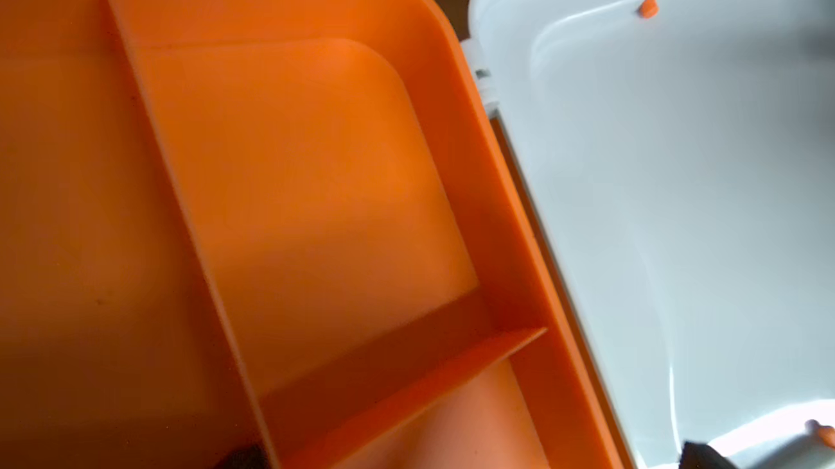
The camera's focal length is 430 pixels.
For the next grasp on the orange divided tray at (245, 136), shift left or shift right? Left.
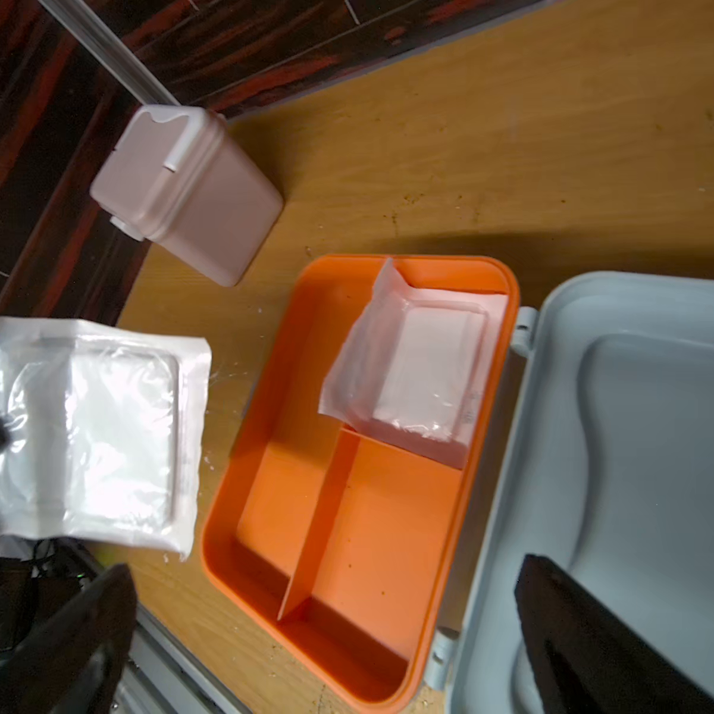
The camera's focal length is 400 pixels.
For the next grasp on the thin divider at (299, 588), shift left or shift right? Left.
